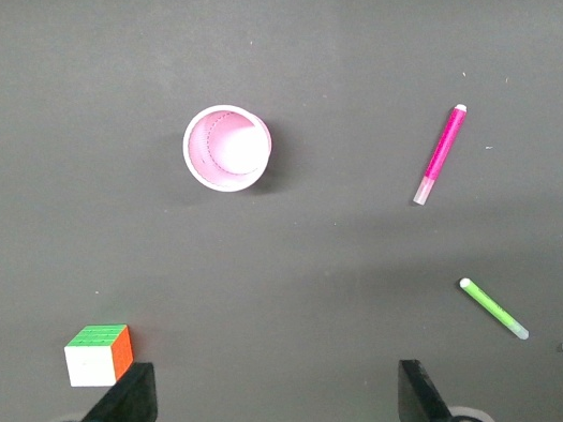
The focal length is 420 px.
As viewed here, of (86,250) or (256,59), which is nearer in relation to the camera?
(256,59)

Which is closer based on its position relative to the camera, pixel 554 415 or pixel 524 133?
pixel 524 133

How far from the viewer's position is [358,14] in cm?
50.0

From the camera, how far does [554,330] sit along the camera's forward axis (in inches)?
22.68

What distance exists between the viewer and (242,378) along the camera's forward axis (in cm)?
61.3

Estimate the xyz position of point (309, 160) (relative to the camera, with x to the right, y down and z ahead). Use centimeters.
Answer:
(3.6, -6.5, 53.9)

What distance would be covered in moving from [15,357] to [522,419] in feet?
2.55

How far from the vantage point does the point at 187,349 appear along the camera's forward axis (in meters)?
0.61

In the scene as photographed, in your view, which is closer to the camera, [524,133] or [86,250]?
[524,133]

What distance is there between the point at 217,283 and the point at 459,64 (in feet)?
1.39

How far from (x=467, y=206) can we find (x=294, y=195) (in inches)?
9.12

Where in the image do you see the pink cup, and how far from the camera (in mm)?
[227, 147], 537 mm

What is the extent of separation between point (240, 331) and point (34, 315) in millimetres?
294

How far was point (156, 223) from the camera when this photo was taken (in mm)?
566

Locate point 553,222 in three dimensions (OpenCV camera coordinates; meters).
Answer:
(0.372, 0.015, 0.543)

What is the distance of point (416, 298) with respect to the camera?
574 mm

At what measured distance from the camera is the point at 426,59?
1.663 feet

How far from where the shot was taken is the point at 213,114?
1.503ft
